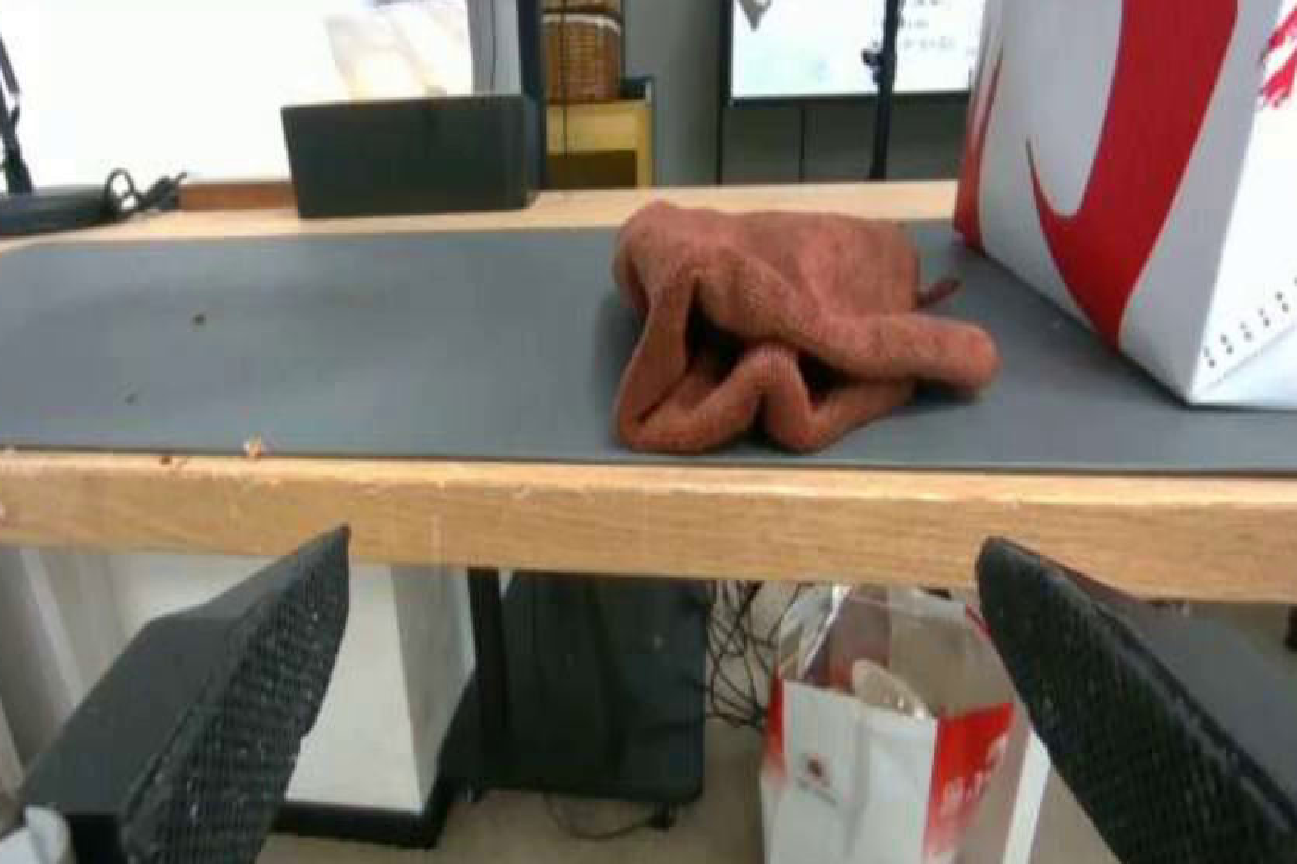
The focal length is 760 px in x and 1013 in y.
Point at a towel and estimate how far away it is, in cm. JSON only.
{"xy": [782, 325], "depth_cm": 21.4}
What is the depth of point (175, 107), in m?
0.891
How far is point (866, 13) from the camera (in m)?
2.222
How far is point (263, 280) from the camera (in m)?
0.487
